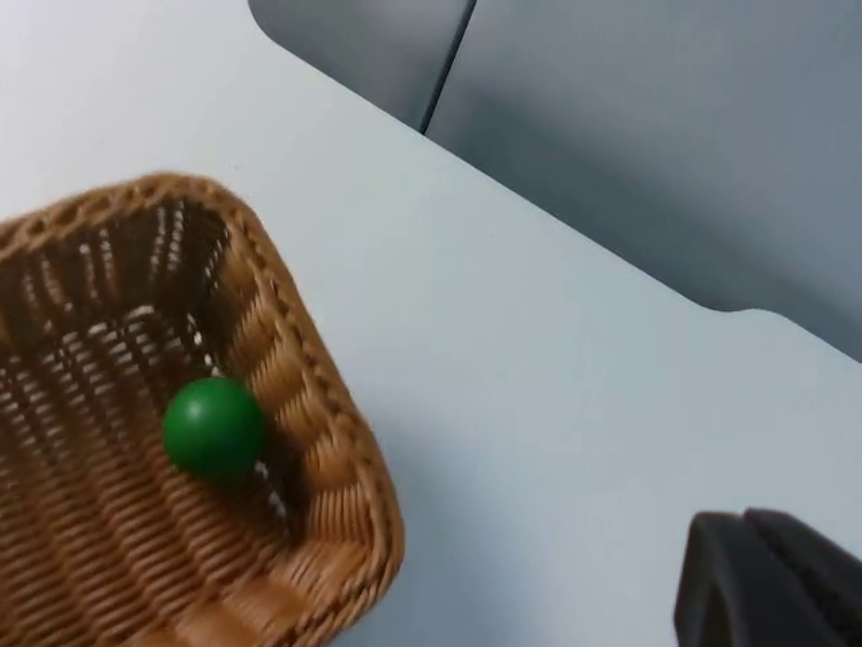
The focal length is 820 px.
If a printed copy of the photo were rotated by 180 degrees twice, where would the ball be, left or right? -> left
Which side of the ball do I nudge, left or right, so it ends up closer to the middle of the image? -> left
